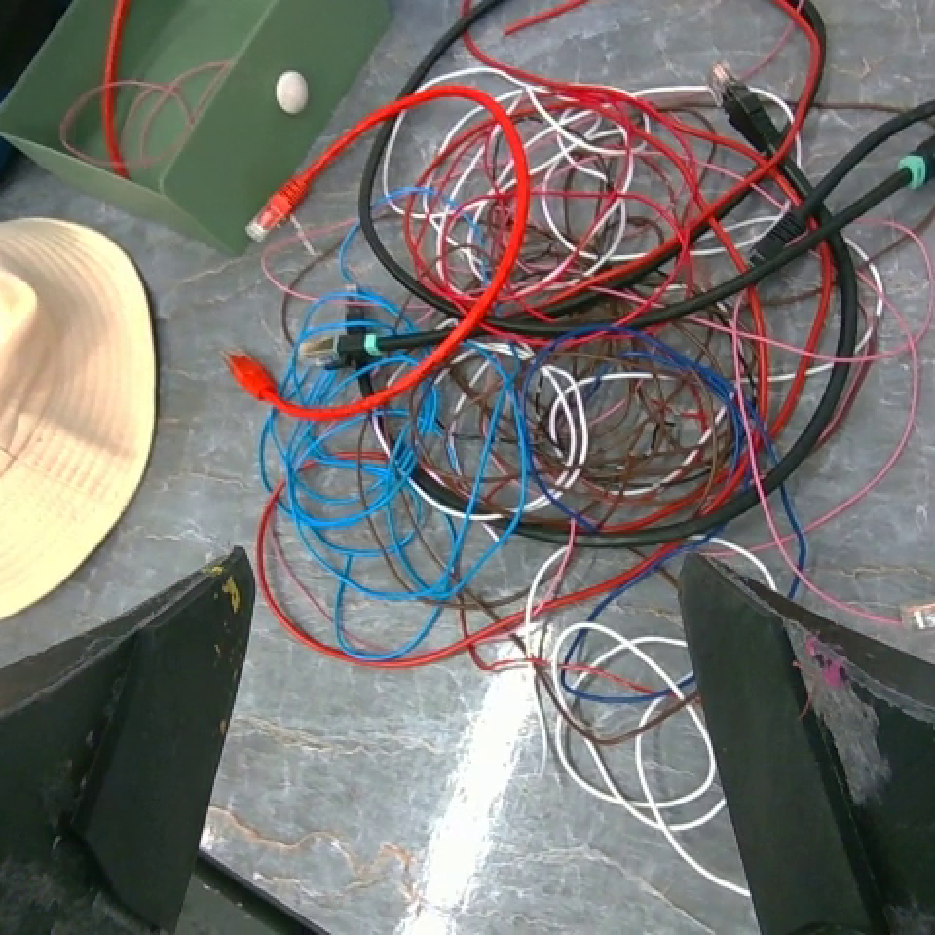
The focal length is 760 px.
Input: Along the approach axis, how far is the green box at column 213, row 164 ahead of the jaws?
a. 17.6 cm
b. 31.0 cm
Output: b
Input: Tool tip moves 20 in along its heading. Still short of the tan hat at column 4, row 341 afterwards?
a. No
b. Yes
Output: a
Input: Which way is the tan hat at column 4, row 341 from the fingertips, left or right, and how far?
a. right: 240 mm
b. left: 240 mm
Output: b
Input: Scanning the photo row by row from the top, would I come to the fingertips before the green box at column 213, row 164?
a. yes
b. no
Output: b
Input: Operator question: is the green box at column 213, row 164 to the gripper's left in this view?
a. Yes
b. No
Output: a
